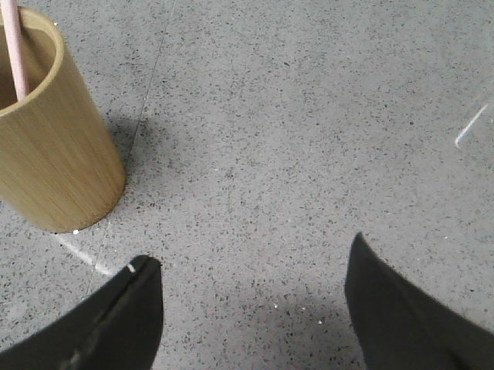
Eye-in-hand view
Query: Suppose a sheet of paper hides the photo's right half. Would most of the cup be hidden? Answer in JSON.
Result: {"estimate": "no"}
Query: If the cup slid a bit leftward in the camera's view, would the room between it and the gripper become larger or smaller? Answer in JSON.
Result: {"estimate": "larger"}
